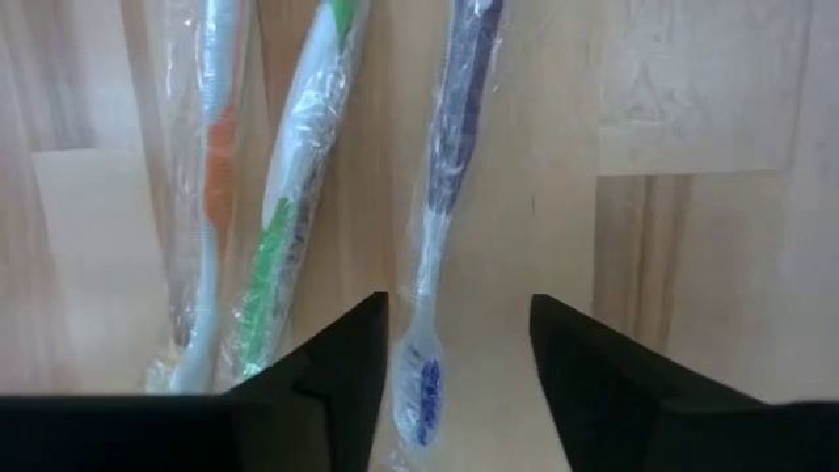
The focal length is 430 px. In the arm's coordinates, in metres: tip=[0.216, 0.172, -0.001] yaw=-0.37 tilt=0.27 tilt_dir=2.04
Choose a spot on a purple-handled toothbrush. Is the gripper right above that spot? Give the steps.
Purple-handled toothbrush: pixel (446, 196)
Where the gripper would land: (465, 296)
Gap right in the image ≈ -0.005 m
Gap up in the image ≈ 0.028 m
Image right, in the arm's axes = (cos(yaw), sin(yaw)) = (cos(-0.37), sin(-0.37)) = (0.932, -0.362)
Image up, in the arm's axes = (-sin(yaw), cos(yaw)) = (0.362, 0.932)
Move = gap right × image right + gap up × image up = -0.005 × (0.932, -0.362) + 0.028 × (0.362, 0.932) = (0.005, 0.028) m
New position = tip + move = (0.216, 0.172) + (0.005, 0.028) = (0.221, 0.200) m
Length of the move = √(0.005² + 0.028²) = 0.028 m
Lined up (within 0.02 m)? 0.028 ≥ 0.02, so no
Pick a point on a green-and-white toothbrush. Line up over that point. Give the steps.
Green-and-white toothbrush: pixel (295, 171)
Where the gripper would land: (465, 296)
Gap right in the image ≈ -0.045 m
Gap up in the image ≈ 0.035 m
Image right, in the arm's axes = (cos(yaw), sin(yaw)) = (cos(-0.37), sin(-0.37)) = (0.932, -0.362)
Image up, in the arm's axes = (-sin(yaw), cos(yaw)) = (0.362, 0.932)
Move = gap right × image right + gap up × image up = -0.045 × (0.932, -0.362) + 0.035 × (0.362, 0.932) = (-0.029, 0.049) m
New position = tip + move = (0.216, 0.172) + (-0.029, 0.049) = (0.187, 0.221) m
Length of the move = √((-0.029)² + 0.049²) = 0.057 m
Lined up before moving (within 0.02 m)? 0.057 ≥ 0.02, so no
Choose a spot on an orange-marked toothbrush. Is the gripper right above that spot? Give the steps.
Orange-marked toothbrush: pixel (218, 184)
Where the gripper would land: (465, 296)
Gap right in the image ≈ -0.073 m
Gap up in the image ≈ 0.031 m
Image right, in the arm's axes = (cos(yaw), sin(yaw)) = (cos(-0.37), sin(-0.37)) = (0.932, -0.362)
Image up, in the arm's axes = (-sin(yaw), cos(yaw)) = (0.362, 0.932)
Move = gap right × image right + gap up × image up = -0.073 × (0.932, -0.362) + 0.031 × (0.362, 0.932) = (-0.057, 0.055) m
New position = tip + move = (0.216, 0.172) + (-0.057, 0.055) = (0.159, 0.227) m
Length of the move = √((-0.057)² + 0.055²) = 0.079 m
Lined up (within 0.02 m)? 0.079 ≥ 0.02, so no
